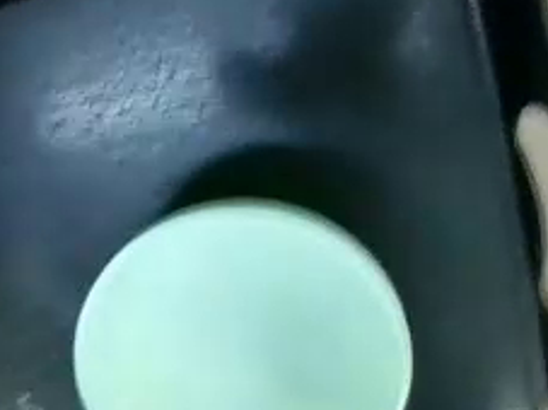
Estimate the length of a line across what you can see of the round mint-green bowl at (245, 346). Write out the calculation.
Real span ≈ 11.2 cm
Edge pixels: (76, 355), (411, 355)
Span in the image = 411 - 76 = 335 px
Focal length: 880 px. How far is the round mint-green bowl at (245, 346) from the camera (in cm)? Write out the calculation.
Distance from the camera = focal length * real span / span in the image = 880 * 11.2 / 335 = 29.4 cm
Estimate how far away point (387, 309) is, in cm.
27.7
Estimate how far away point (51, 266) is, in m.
0.341
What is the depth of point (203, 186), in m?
0.326
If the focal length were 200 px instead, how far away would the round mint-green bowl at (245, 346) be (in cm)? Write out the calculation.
Distance from the camera = focal length * real span / span in the image = 200 * 11.2 / 335 = 6.7 cm
